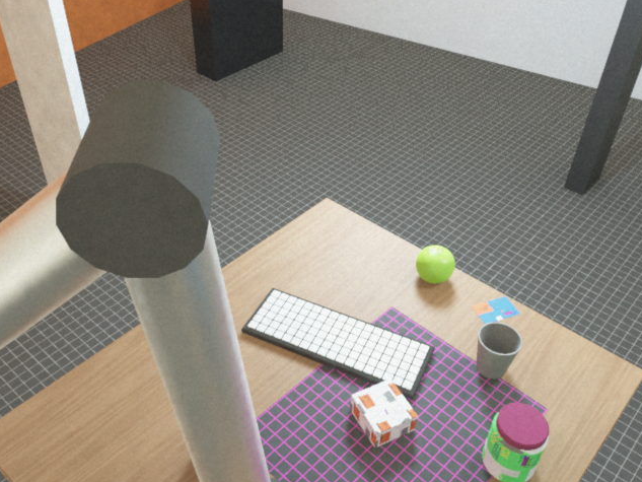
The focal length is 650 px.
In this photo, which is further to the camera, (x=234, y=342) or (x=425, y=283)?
(x=425, y=283)

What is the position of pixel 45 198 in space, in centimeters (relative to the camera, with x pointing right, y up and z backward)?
(-20.9, 3.2, -48.7)

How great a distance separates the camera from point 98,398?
1.167m

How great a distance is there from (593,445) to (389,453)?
353 millimetres

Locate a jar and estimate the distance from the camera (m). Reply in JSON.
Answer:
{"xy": [515, 442], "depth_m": 1.001}

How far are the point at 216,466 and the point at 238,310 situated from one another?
0.646 meters

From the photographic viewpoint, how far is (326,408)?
116.8cm

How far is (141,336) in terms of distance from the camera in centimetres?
128.0

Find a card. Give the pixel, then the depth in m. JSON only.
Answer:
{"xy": [495, 310], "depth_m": 1.366}

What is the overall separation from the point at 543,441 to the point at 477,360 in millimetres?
250

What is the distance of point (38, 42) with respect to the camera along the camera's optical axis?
2.121 meters

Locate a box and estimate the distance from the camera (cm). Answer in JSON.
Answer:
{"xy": [382, 413], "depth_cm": 111.3}

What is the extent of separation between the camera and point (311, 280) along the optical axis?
4.643 ft

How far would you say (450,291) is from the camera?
1403mm

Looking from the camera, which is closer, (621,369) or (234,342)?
(234,342)

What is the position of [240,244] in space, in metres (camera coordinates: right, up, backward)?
(-0.332, -0.013, -2.678)

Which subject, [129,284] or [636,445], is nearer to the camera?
[129,284]

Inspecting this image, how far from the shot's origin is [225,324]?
595 mm

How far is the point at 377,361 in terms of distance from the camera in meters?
1.231

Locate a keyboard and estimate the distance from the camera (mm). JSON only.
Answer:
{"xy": [340, 341], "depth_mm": 1265}

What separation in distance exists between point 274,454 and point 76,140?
160.5 cm
